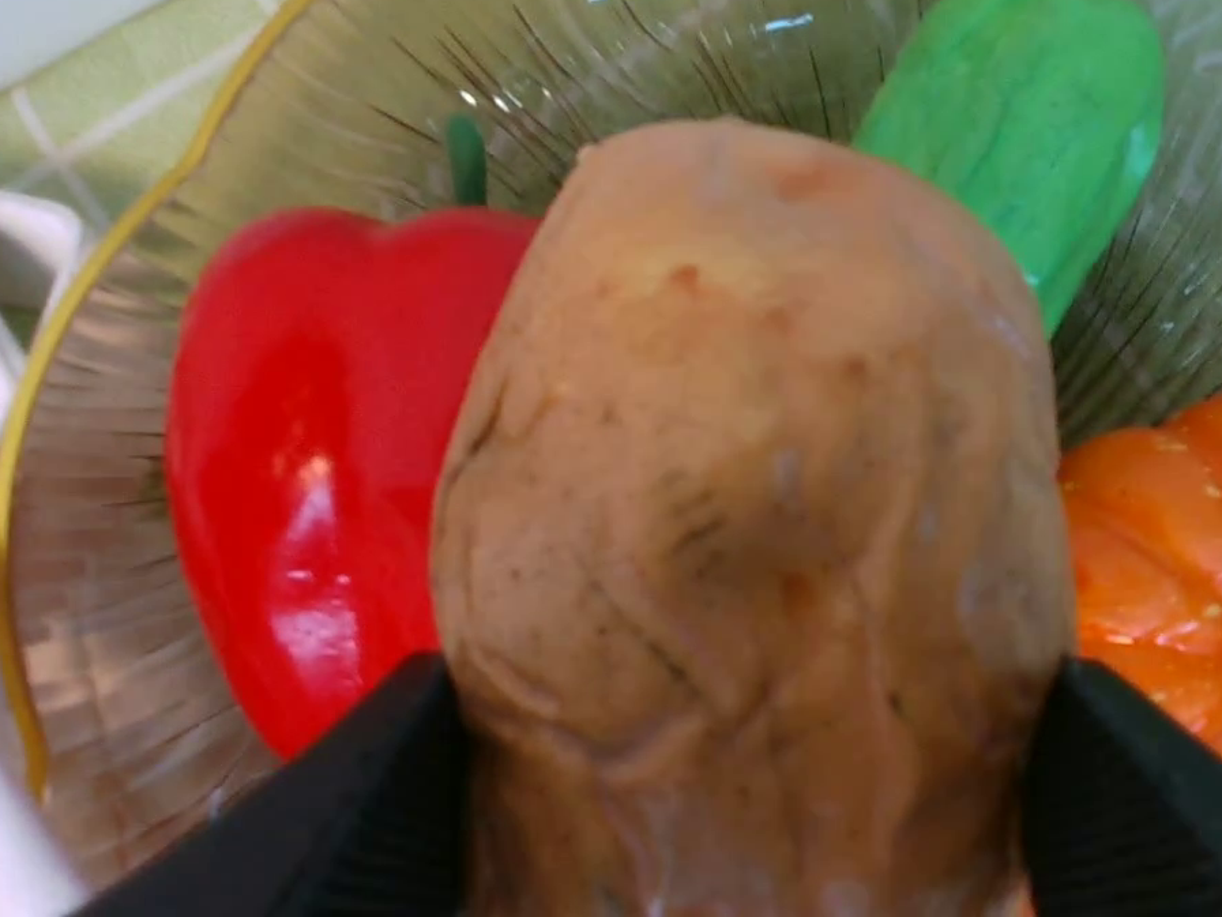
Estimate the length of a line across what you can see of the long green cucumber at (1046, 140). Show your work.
Real span: about 4.3 cm
Edge pixels: (903, 50), (1137, 197)
Span in pixels = sqrt((1137 - 903)^2 + (197 - 50)^2) = 276 px
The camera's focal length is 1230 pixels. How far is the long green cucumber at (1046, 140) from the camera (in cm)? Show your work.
Distance = focal length * real span / span in pixels = 1230 * 4.3 / 276 = 19.2 cm
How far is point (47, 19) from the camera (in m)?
0.225
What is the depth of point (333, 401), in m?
0.156
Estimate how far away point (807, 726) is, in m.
0.098
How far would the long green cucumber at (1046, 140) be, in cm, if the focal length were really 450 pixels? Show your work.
Distance = focal length * real span / span in pixels = 450 * 4.3 / 276 = 7.0 cm
